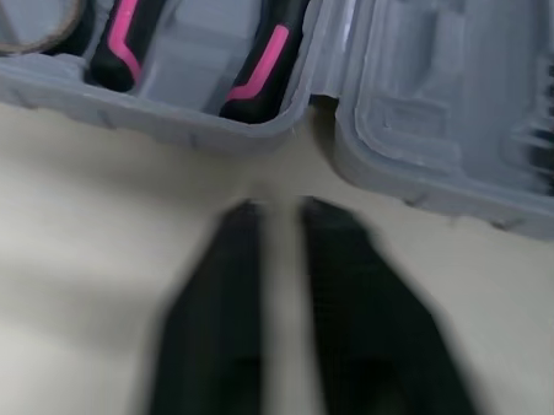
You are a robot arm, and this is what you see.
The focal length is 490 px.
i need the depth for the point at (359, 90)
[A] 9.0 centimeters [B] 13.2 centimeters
[B] 13.2 centimeters
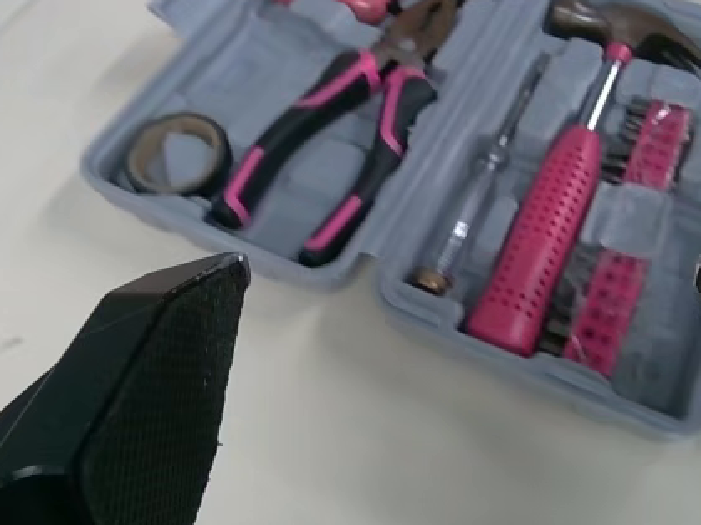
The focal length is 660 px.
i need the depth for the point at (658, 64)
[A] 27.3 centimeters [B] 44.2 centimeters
[A] 27.3 centimeters
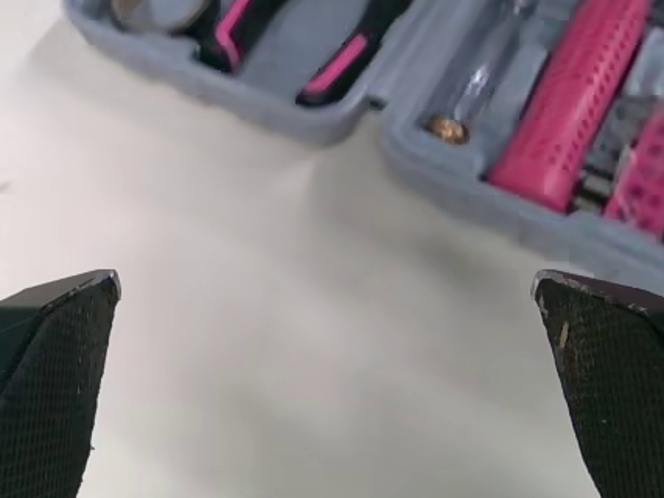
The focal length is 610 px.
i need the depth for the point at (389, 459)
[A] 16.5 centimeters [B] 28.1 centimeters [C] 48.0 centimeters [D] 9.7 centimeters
[A] 16.5 centimeters
